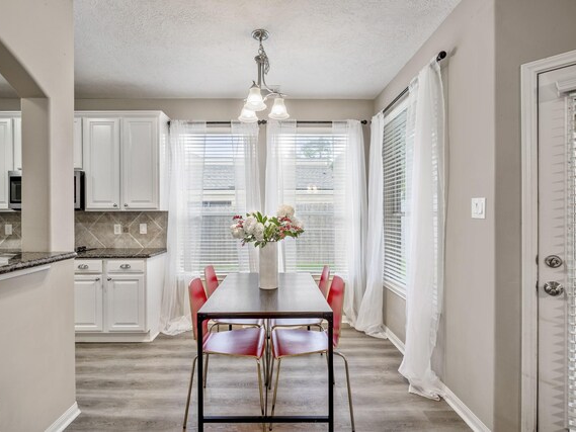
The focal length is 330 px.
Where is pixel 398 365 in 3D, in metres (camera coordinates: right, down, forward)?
(0.94, 1.28, 2.81)

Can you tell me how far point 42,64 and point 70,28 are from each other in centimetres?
44

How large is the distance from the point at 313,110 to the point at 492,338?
2961mm

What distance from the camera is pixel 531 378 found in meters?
1.75

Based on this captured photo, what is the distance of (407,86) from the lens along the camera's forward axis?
9.61ft

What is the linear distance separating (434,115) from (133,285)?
10.1 feet

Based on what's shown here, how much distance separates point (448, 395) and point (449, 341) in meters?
0.37

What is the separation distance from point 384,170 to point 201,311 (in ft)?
8.64

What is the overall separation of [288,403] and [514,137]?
7.03ft

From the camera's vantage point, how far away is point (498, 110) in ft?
6.09

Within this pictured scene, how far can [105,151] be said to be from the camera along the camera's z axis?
3.45 meters

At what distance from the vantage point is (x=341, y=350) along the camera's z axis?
3.12 m

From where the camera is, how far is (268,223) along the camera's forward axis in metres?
2.38

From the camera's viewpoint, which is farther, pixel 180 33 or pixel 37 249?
pixel 180 33

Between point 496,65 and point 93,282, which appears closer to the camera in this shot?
point 496,65

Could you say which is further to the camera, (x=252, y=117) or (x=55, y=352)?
(x=252, y=117)

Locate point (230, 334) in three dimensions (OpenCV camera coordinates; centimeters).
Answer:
(-41, 84, 230)

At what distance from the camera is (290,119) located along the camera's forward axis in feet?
12.6

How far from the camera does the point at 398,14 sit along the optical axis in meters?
2.31

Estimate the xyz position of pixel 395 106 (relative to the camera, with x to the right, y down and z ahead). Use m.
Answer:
(1.04, -1.06, 3.20)

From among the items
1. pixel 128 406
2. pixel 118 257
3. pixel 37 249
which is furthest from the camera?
pixel 118 257

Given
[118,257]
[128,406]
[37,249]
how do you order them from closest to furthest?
[37,249] → [128,406] → [118,257]

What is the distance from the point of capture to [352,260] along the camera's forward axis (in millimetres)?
3815
